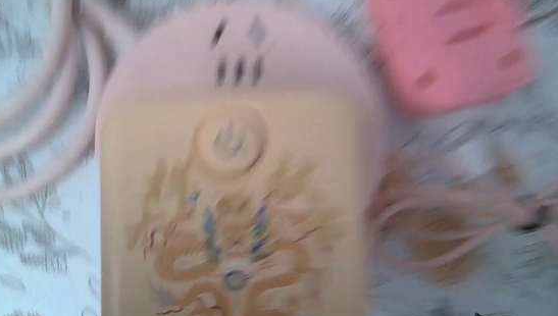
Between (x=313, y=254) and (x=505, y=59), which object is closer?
(x=313, y=254)

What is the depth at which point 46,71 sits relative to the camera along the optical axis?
18.1 cm

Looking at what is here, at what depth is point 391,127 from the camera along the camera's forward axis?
186 mm

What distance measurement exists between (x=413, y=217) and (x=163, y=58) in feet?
0.377

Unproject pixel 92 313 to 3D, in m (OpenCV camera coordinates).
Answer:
(-0.074, 0.061, 0.167)

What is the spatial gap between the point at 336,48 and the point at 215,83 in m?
0.044

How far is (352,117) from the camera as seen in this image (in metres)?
0.094

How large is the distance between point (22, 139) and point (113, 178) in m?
0.112

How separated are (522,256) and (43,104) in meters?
0.207

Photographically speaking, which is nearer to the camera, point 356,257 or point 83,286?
point 356,257

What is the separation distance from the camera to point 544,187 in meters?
0.185

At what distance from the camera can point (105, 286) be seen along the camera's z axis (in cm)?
8.7

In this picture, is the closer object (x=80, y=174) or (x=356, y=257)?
(x=356, y=257)

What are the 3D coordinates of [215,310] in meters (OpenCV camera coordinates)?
(-0.013, 0.031, 0.086)

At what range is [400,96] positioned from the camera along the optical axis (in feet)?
0.586

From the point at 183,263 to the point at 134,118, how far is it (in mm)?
32

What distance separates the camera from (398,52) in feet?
0.573

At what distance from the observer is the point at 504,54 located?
0.176 meters

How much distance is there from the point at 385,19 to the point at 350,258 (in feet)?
0.387

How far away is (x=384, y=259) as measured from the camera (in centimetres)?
17.6

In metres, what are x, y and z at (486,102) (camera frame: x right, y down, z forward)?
(0.088, -0.023, 0.190)
